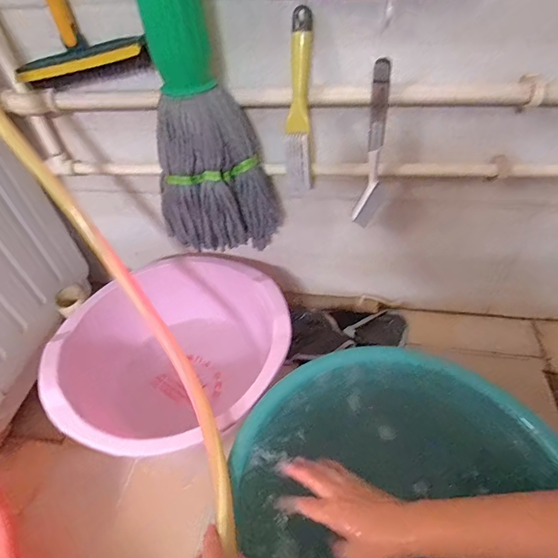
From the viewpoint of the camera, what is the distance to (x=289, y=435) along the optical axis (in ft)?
1.617

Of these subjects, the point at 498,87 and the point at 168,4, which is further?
the point at 498,87

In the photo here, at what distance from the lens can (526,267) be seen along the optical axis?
740 millimetres

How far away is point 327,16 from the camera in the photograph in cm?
47.3

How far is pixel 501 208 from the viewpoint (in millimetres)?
635

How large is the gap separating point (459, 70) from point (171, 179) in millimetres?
424

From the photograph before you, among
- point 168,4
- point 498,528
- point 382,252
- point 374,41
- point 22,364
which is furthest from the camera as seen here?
point 382,252

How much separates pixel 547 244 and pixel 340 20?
54.5cm

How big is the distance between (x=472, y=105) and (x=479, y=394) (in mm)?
400

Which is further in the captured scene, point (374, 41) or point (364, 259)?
point (364, 259)

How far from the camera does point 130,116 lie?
24.55 inches

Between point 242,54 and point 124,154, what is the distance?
28.4 cm

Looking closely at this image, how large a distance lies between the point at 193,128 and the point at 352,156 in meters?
0.249

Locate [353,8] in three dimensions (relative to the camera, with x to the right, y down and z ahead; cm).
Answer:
(9.3, -33.6, 45.7)

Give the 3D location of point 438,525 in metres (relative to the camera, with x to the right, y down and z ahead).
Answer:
(0.161, 0.249, 0.372)

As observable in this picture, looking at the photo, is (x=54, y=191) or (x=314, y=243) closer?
(x=54, y=191)

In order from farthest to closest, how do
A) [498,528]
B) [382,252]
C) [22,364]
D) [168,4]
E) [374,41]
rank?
[382,252], [22,364], [374,41], [168,4], [498,528]

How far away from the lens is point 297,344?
0.811 m

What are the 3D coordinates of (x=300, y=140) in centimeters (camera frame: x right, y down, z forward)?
(3.0, -19.1, 50.8)

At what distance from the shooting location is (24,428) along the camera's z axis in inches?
27.47

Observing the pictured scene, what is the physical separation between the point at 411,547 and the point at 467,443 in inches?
6.41

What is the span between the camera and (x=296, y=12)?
45.6 centimetres

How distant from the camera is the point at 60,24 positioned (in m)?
0.503
